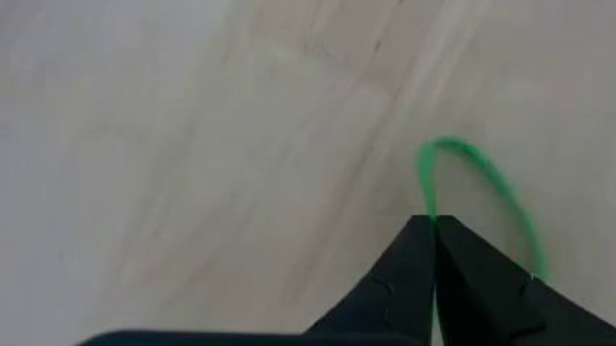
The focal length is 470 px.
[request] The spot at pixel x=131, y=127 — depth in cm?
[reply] 12.2 centimetres
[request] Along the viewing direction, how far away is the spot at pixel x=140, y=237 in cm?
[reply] 12.2 centimetres
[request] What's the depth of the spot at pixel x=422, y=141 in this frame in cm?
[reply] 11.1 centimetres
